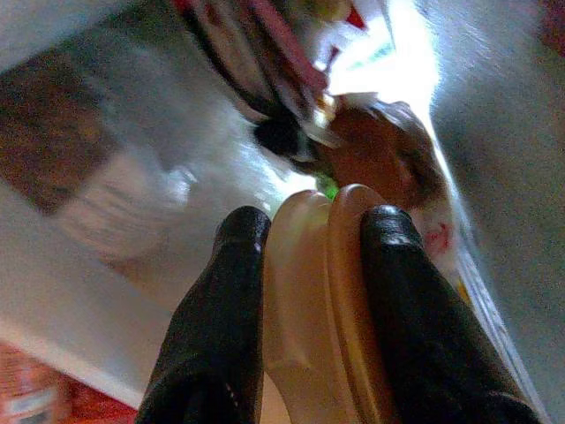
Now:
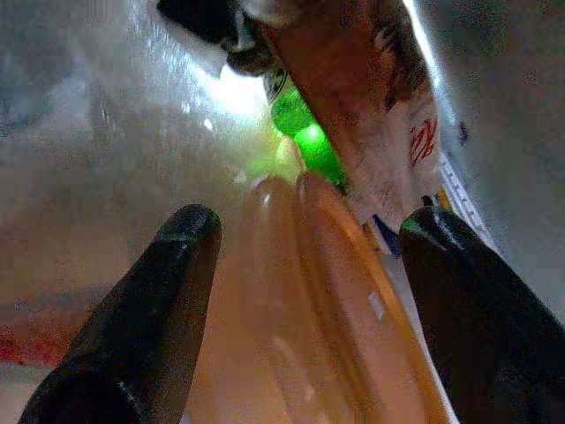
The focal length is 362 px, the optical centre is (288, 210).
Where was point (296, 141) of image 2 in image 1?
hidden
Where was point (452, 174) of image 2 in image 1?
[477, 276]
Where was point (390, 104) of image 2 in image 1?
[409, 209]
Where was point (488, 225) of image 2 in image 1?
[506, 327]
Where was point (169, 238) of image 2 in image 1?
on the gripper
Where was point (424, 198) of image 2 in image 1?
hidden
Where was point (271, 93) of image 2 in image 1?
[321, 188]
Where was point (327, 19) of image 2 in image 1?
[366, 147]
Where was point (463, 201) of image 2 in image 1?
[485, 303]
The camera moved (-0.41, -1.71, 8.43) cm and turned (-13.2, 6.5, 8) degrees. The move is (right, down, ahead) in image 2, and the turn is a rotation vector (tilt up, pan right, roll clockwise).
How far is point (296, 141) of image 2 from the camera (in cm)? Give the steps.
Same point in image 1: hidden, so can't triangulate
Depth ≈ 39.9 cm
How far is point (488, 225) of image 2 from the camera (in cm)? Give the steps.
Same point in image 1: (506, 327)
Lens distortion: small
Without the rotation = (506, 327) rotated by (13.2, -6.5, -8) degrees = (454, 211)
Parallax in x = 454 - 488 = -34 px
Pixels from centre = 454 - 288 = 166 px
Depth = (focal length × move right - pixels from centre × move ahead) / parallax = (362 × (-0.41) - 166 × 8.43) / (-34) = (-148.42 - 1399.38) / (-34) = -1547.8 / (-34) = 45.5 cm
